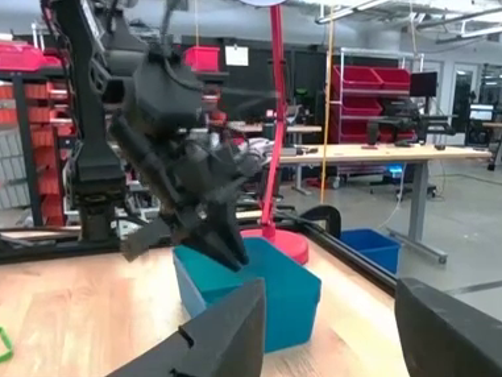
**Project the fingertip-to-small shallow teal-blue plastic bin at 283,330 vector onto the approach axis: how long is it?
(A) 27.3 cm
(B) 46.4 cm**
A

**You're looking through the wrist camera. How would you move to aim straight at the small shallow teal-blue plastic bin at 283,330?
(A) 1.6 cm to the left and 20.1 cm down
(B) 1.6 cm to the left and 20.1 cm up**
A

